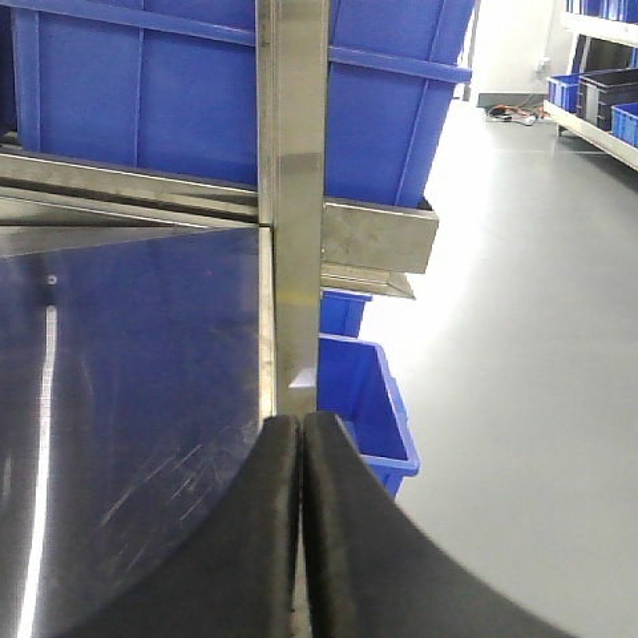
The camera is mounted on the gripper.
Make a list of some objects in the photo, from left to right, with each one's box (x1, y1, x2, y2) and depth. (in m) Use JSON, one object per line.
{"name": "blue plastic bin", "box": [0, 0, 472, 207], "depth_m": 0.688}
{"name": "blue plastic bin", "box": [318, 335, 420, 496], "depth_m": 1.293}

